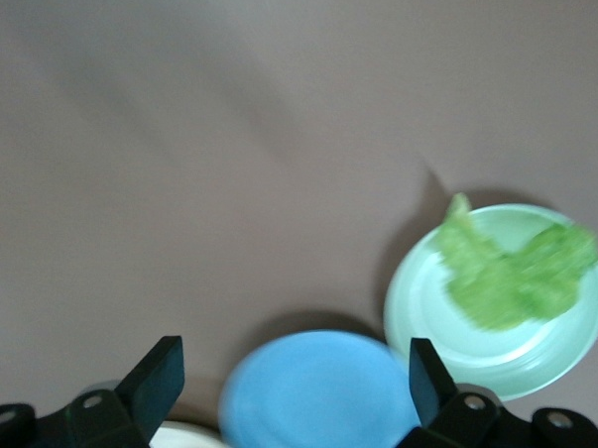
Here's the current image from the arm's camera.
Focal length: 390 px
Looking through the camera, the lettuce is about 347 mm away.
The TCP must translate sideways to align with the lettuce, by 179 mm to the right.
